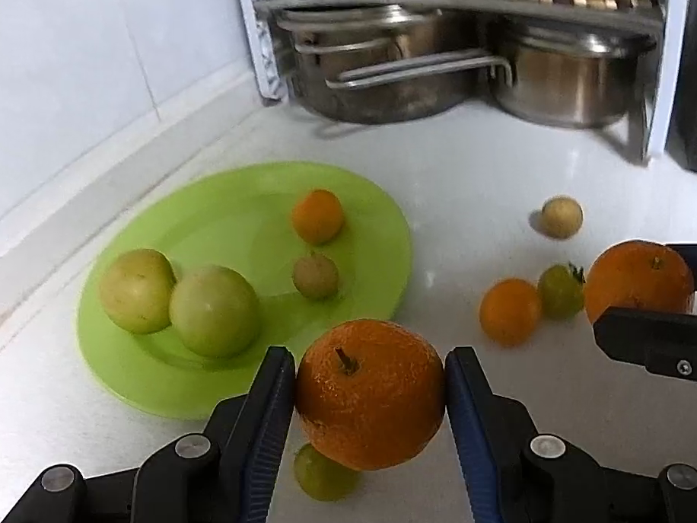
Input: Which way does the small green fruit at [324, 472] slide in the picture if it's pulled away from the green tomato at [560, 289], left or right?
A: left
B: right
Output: A
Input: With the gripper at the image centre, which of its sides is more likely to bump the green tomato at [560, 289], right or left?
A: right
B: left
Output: A
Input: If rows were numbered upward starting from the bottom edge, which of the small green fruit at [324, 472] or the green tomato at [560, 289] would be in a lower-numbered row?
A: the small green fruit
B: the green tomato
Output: A
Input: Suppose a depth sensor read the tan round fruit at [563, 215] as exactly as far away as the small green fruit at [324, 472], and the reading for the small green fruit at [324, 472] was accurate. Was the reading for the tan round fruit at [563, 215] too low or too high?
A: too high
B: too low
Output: B
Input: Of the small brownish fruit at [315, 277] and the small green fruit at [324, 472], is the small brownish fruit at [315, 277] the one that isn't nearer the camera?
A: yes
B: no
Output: A
